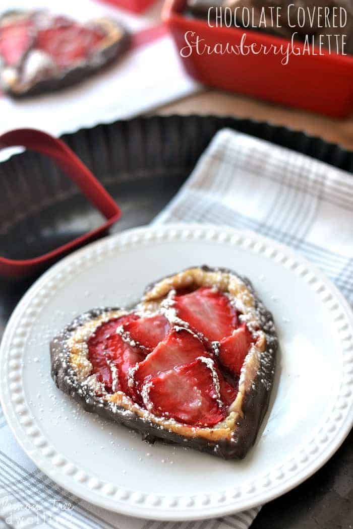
How far does the heart-shaped galette at x=175, y=361 lie from the point of view of this shot?
=> 39.4 cm
What would you say the width of the heart-shaped galette at x=175, y=361 is?
=> 10.0 cm
